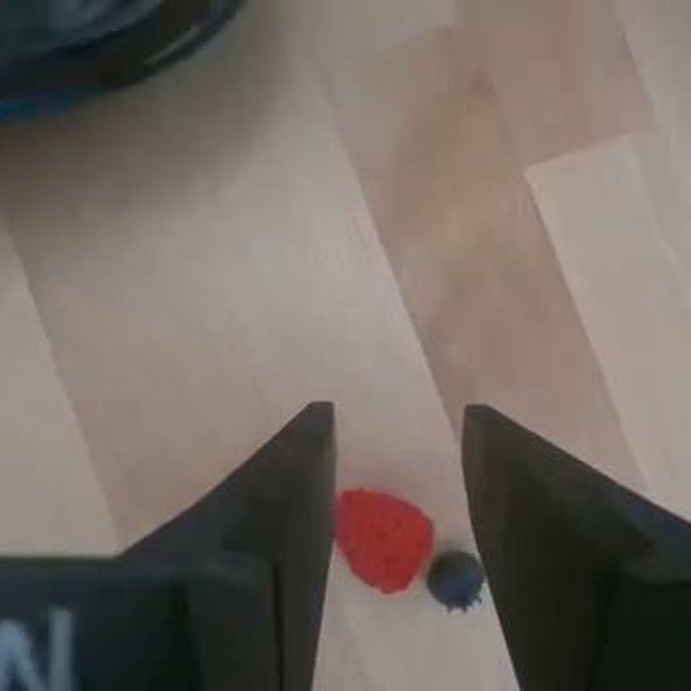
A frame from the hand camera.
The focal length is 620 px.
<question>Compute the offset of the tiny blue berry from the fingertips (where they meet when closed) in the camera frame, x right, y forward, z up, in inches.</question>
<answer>0.7, 2.1, -1.7</answer>
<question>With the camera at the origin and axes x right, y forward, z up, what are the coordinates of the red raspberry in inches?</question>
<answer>0.4, 6.2, -1.9</answer>
